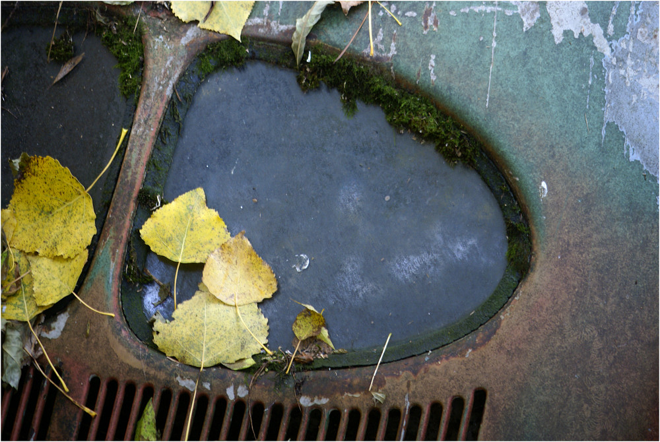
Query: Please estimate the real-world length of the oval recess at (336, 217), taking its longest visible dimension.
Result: 33.7 centimetres.
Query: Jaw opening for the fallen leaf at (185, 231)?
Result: 6.5 centimetres.
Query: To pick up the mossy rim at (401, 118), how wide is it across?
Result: 34.1 centimetres.
